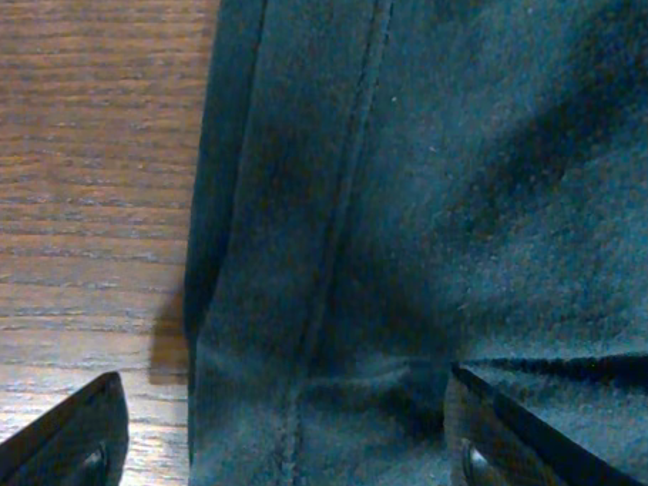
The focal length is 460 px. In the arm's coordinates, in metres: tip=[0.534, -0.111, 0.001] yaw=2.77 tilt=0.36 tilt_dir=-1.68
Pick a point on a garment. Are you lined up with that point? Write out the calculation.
Garment: at (469, 195)
Spot straight below the gripper: (288, 380)
Offset right in the image ~ 0.037 m
Offset up in the image ~ 0.041 m
Image right, in the arm's axes = (cos(yaw), sin(yaw)) = (cos(2.77), sin(2.77)) = (-0.932, 0.363)
Image up, in the arm's axes = (-sin(yaw), cos(yaw)) = (-0.363, -0.932)
Move = offset right * image right + offset up * image up = 0.037 * (-0.932, 0.363) + 0.041 * (-0.363, -0.932) = (-0.049, -0.025) m
Target = tip + move = (0.534, -0.111) + (-0.049, -0.025) = (0.485, -0.136) m
Length of the move = sqrt((-0.049)**2 + (-0.025)**2) = 0.055 m
Lined up (within 0.02 m)? 0.055 >= 0.02, so no
